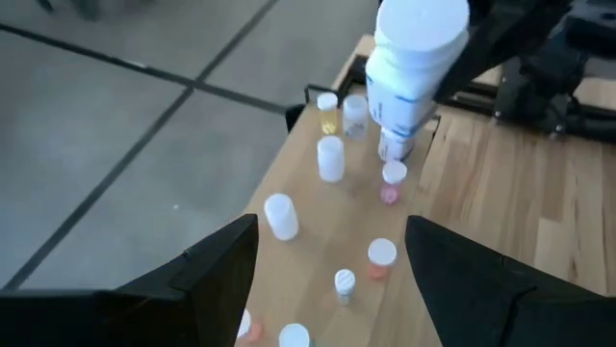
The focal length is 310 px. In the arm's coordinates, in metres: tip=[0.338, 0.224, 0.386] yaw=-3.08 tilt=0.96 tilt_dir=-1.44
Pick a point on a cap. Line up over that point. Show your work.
Cap: at (381, 250)
Going straight down, the gripper lands at: (349, 335)
Error right in the image ≈ 0.037 m
Error up in the image ≈ 0.066 m
Image right, in the arm's axes = (cos(yaw), sin(yaw)) = (cos(-3.08), sin(-3.08)) = (-0.998, -0.062)
Image up, in the arm's axes = (-sin(yaw), cos(yaw)) = (0.062, -0.998)
Move = error right · image right + error up · image up = 0.037 · (-0.998, -0.062) + 0.066 · (0.062, -0.998) = (-0.033, -0.068) m
Target = tip + move = (0.338, 0.224) + (-0.033, -0.068) = (0.305, 0.156) m
Length of the move = √((-0.033)² + (-0.068)²) = 0.076 m
Lined up before the move (within 0.02 m)? 0.076 ≥ 0.02, so no
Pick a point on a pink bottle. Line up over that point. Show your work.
Pink bottle: at (395, 169)
Going straight down, the gripper lands at: (349, 335)
Error right in the image ≈ 0.064 m
Error up in the image ≈ 0.158 m
Image right, in the arm's axes = (cos(yaw), sin(yaw)) = (cos(-3.08), sin(-3.08)) = (-0.998, -0.062)
Image up, in the arm's axes = (-sin(yaw), cos(yaw)) = (0.062, -0.998)
Move = error right · image right + error up · image up = 0.064 · (-0.998, -0.062) + 0.158 · (0.062, -0.998) = (-0.054, -0.162) m
Target = tip + move = (0.338, 0.224) + (-0.054, -0.162) = (0.284, 0.062) m
Length of the move = √((-0.054)² + (-0.162)²) = 0.171 m
Lined up before the move (within 0.02 m)? 0.171 ≥ 0.02, so no
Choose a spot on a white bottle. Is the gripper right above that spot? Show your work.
White bottle: at (356, 102)
Going straight down, the gripper lands at: (349, 335)
Error right in the image ≈ 0.031 m
Error up in the image ≈ 0.269 m
Image right, in the arm's axes = (cos(yaw), sin(yaw)) = (cos(-3.08), sin(-3.08)) = (-0.998, -0.062)
Image up, in the arm's axes = (-sin(yaw), cos(yaw)) = (0.062, -0.998)
Move = error right · image right + error up · image up = 0.031 · (-0.998, -0.062) + 0.269 · (0.062, -0.998) = (-0.014, -0.270) m
Target = tip + move = (0.338, 0.224) + (-0.014, -0.270) = (0.324, -0.046) m
Length of the move = √((-0.014)² + (-0.270)²) = 0.270 m
Lined up (within 0.02 m)? 0.270 ≥ 0.02, so no
